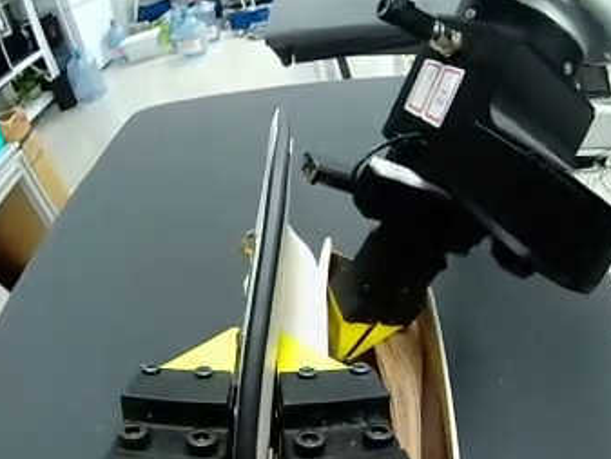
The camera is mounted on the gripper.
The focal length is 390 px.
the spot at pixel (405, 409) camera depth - 9.2 inches
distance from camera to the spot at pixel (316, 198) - 18.3 inches
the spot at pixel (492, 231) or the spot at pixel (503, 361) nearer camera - The spot at pixel (492, 231)
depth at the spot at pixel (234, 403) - 3.3 inches
